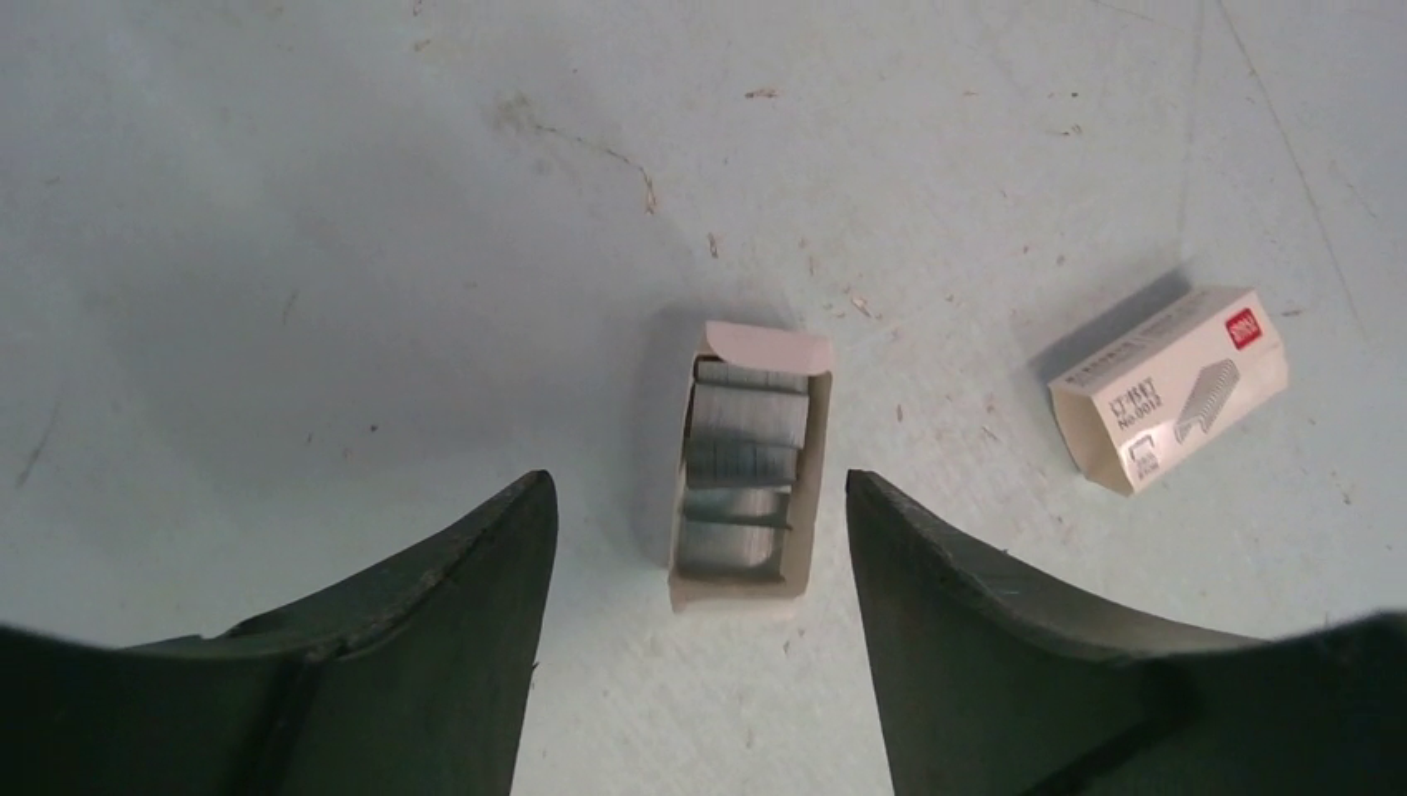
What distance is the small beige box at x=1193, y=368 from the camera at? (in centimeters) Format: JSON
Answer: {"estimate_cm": 17.5}
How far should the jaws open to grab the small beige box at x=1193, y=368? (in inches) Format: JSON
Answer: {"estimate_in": 1.3}
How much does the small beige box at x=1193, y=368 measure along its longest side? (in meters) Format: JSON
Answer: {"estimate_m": 0.057}
